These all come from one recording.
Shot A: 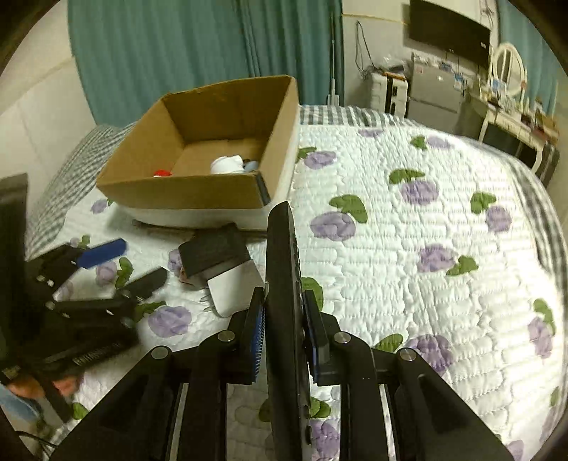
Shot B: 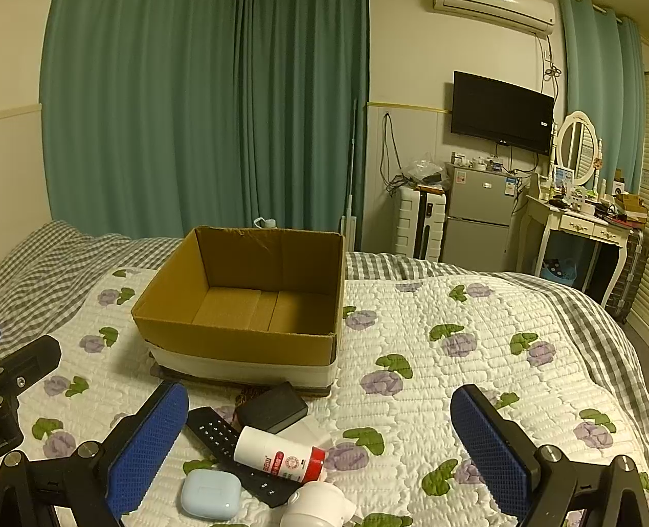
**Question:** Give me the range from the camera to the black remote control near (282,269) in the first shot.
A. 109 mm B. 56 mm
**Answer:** A. 109 mm

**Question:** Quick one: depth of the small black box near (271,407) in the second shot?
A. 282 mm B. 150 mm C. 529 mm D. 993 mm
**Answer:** A. 282 mm

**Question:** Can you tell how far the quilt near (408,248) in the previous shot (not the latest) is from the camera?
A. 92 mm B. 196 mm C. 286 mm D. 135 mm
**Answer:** B. 196 mm

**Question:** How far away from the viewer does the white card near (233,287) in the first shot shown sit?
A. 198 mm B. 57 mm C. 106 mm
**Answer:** A. 198 mm

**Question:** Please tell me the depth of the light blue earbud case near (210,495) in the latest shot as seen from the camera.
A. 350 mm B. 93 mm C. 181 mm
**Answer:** C. 181 mm

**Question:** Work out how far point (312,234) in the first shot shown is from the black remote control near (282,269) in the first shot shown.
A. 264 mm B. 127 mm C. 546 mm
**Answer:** B. 127 mm

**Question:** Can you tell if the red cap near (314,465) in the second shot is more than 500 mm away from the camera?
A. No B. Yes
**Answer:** A. No

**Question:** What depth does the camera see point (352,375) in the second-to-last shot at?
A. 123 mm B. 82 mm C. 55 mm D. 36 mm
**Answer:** C. 55 mm

